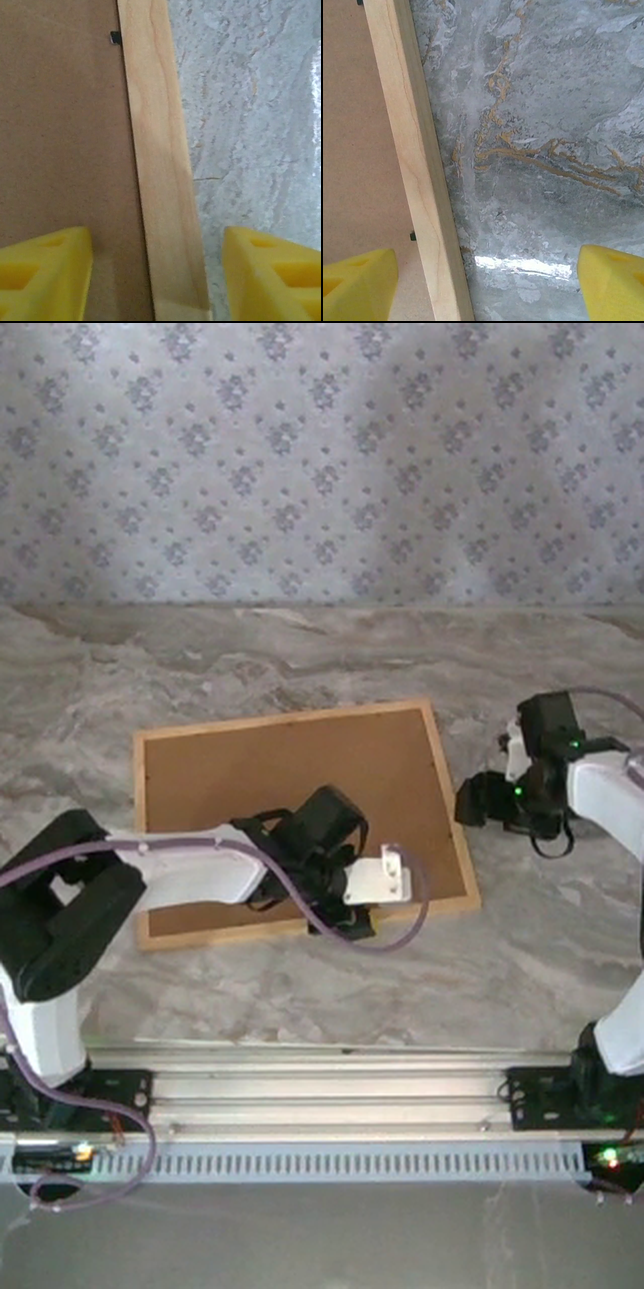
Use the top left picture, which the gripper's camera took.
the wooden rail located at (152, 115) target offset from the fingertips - 0 inches left, 1 inch up, 1 inch forward
